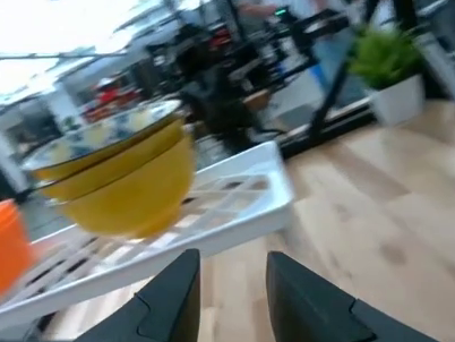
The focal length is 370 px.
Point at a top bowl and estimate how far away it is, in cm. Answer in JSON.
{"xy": [76, 145], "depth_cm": 30.1}
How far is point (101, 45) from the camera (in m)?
4.256
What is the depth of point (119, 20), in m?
4.172
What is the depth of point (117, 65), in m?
4.330
